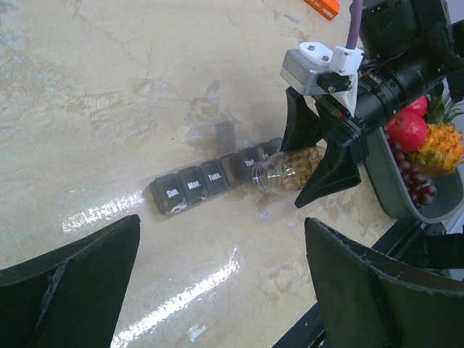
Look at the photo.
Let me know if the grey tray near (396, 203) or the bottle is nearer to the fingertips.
the bottle

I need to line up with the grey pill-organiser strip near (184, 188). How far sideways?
Roughly 47mm left for the grey pill-organiser strip.

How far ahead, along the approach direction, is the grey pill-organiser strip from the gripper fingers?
About 112mm.

